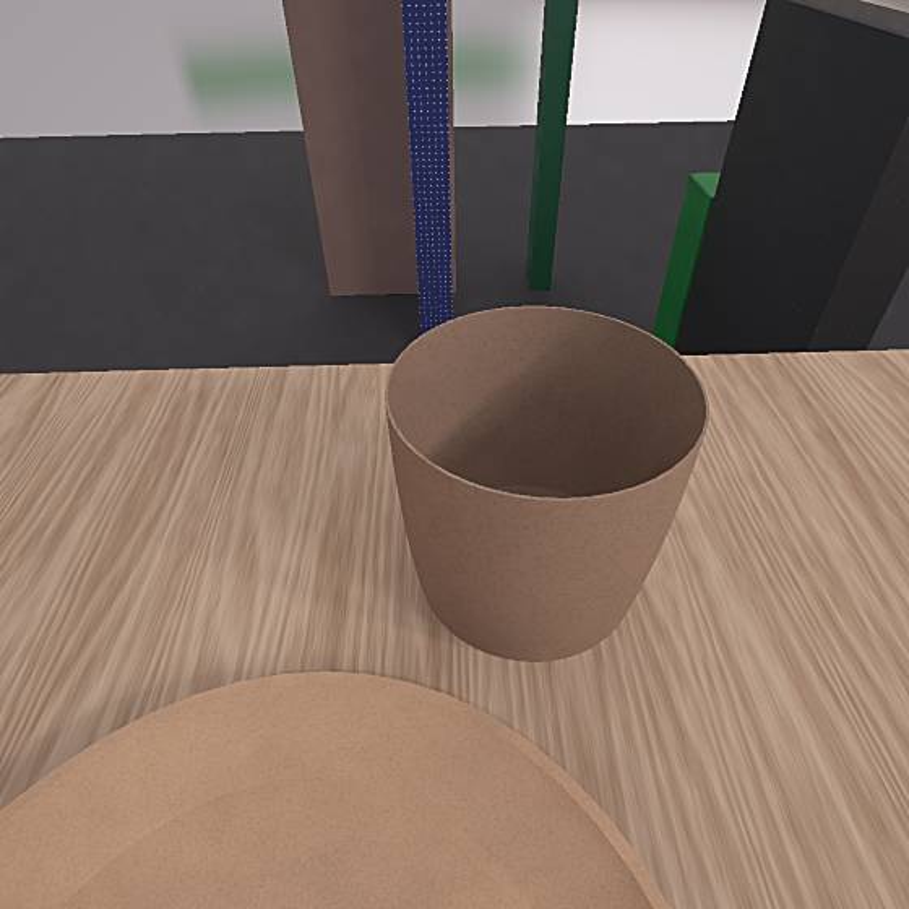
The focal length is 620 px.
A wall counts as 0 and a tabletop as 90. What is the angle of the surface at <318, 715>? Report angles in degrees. 63
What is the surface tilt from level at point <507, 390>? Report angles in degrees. 87
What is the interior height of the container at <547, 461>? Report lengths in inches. 3.9
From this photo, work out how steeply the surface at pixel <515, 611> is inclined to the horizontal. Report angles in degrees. 86
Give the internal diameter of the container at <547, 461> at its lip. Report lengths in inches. 4.3
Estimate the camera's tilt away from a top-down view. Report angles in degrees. 47
